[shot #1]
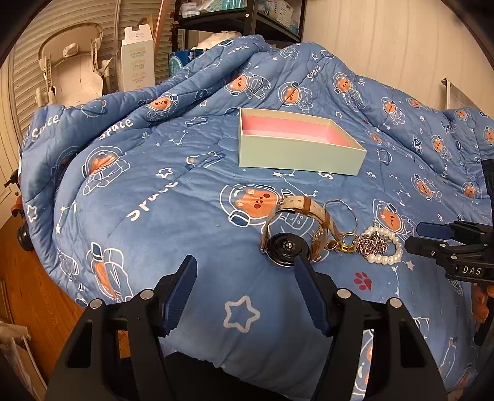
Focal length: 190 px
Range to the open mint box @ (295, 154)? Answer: 25 centimetres
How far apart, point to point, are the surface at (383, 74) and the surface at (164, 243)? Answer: 158 centimetres
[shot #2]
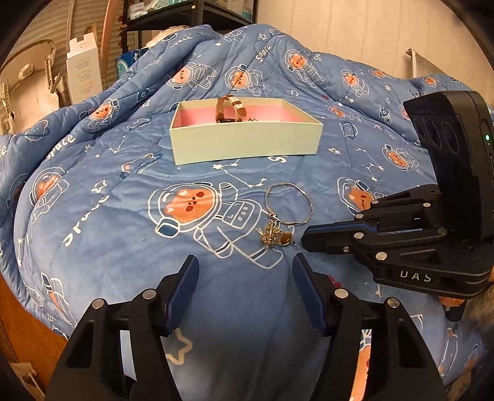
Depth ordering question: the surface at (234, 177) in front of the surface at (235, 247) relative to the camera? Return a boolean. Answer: False
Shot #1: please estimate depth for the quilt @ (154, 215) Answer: 17 centimetres
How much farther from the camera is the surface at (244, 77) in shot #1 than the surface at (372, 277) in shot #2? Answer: 27 centimetres
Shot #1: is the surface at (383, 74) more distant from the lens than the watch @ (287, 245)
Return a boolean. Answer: True
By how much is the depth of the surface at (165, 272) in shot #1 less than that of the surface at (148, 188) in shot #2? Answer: 5 centimetres
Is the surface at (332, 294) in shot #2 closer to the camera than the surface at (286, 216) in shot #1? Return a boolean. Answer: True
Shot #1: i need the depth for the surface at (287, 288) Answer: 14 centimetres
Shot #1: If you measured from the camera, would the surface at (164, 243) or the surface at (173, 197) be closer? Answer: The surface at (164, 243)
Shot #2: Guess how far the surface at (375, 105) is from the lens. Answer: 43 centimetres
